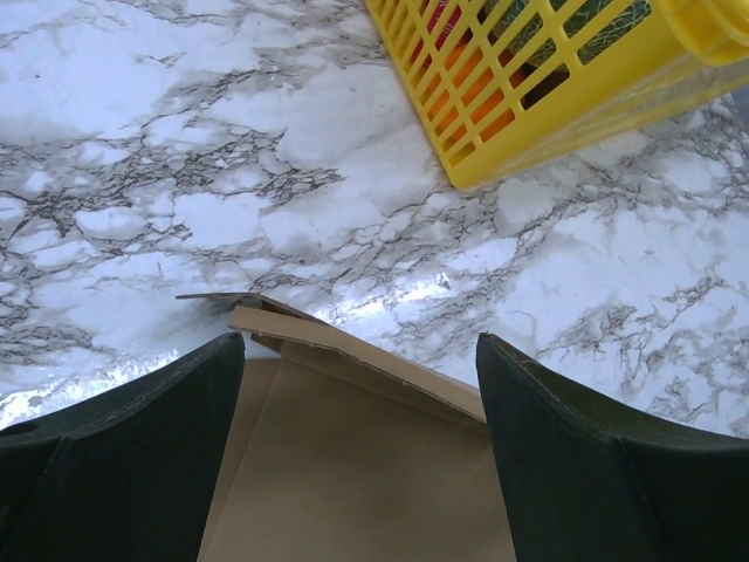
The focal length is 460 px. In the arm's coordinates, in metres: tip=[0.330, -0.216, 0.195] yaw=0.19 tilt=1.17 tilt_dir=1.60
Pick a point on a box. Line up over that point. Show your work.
Box: pixel (359, 459)
Where the gripper would land: (275, 380)
Gap right in the image ~ 0.060 m
Gap up in the image ~ -0.052 m
Image right, in the arm's axes = (cos(yaw), sin(yaw)) = (cos(0.19), sin(0.19)) = (0.982, 0.189)
Image up, in the arm's axes = (-sin(yaw), cos(yaw)) = (-0.189, 0.982)
Move = gap right * image right + gap up * image up = 0.060 * (0.982, 0.189) + (-0.052) * (-0.189, 0.982) = (0.069, -0.040) m
New position = tip + move = (0.330, -0.216) + (0.069, -0.040) = (0.399, -0.256) m
Distance to move = sqrt(0.069**2 + (-0.040)**2) = 0.080 m
Already lined up (within 0.02 m)? 0.080 >= 0.02, so no
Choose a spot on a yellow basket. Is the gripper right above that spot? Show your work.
Yellow basket: pixel (516, 84)
Where the gripper would land: (275, 380)
Gap right in the image ~ 0.119 m
Gap up in the image ~ 0.175 m
Image right, in the arm's axes = (cos(yaw), sin(yaw)) = (cos(0.19), sin(0.19)) = (0.982, 0.189)
Image up, in the arm's axes = (-sin(yaw), cos(yaw)) = (-0.189, 0.982)
Move = gap right * image right + gap up * image up = 0.119 * (0.982, 0.189) + 0.175 * (-0.189, 0.982) = (0.084, 0.194) m
New position = tip + move = (0.330, -0.216) + (0.084, 0.194) = (0.414, -0.022) m
Distance to move = sqrt(0.084**2 + 0.194**2) = 0.211 m
Lined up (within 0.02 m)? 0.211 >= 0.02, so no
